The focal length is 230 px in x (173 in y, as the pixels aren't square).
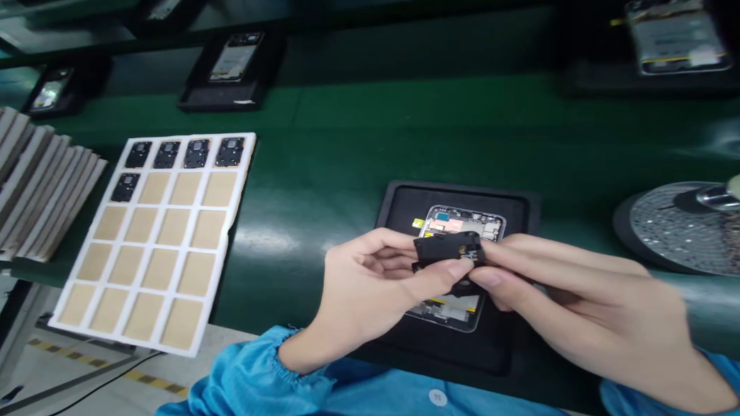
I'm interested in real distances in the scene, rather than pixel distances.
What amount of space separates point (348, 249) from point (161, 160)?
393 mm

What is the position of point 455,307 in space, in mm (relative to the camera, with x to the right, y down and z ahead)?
(83, 133, 246)

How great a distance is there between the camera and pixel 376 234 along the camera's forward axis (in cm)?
17.9

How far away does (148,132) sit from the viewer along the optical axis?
0.353 meters

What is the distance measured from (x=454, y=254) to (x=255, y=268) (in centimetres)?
23.3

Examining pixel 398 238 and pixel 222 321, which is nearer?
pixel 398 238

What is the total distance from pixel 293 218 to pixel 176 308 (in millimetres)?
224

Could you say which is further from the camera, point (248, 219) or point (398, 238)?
point (248, 219)

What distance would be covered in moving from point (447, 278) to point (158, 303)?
0.357 meters

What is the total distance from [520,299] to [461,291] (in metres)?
0.036

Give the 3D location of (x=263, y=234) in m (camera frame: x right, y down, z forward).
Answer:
(-0.145, 0.047, 0.287)

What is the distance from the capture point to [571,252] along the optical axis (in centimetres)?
16.8

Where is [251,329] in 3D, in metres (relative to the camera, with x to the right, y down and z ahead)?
(-0.137, 0.191, 0.230)

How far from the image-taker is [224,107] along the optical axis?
38.0 centimetres

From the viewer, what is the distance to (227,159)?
1.066 feet

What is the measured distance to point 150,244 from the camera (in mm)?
269

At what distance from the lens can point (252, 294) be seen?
0.829ft

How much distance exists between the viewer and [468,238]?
0.165 metres

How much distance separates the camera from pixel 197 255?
0.871ft

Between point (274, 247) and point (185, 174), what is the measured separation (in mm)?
227

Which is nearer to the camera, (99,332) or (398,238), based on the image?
(398,238)
